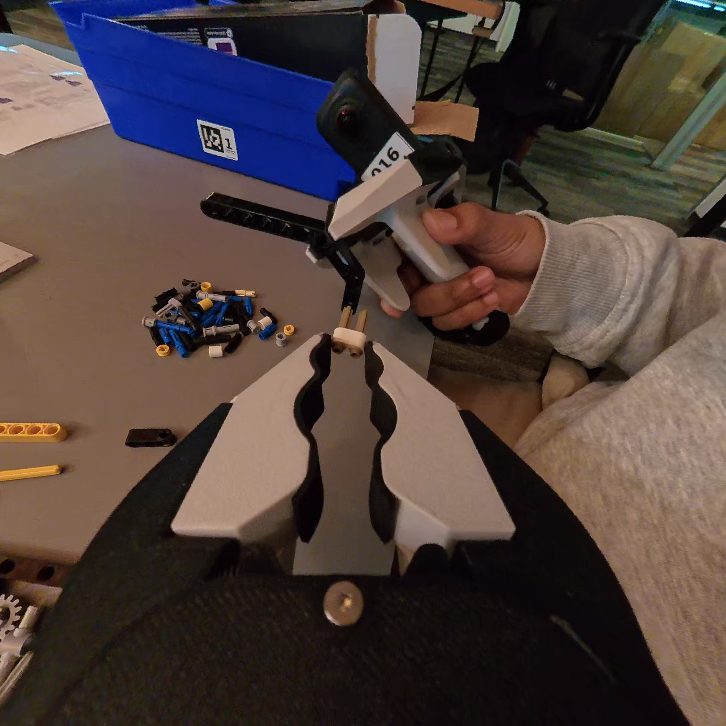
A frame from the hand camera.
How far is the yellow rod @ (5, 476) to the yellow beam @ (5, 431) (metres)? 0.024 m
Is the blue bin @ (208, 98) farther from the camera than the white connector @ (348, 337), or is it the other way around? the blue bin
camera to the yellow rod @ (5, 476) distance pls
Use metres. 0.153 m
how far apart the white connector @ (348, 337) and the grey table @ (79, 241)
Use metres. 0.274 m
Which one's further back, the yellow beam @ (5, 431) or the grey table @ (79, 241)? the grey table
depth check: point (613, 94) vs point (236, 308), which is farther point (613, 94)
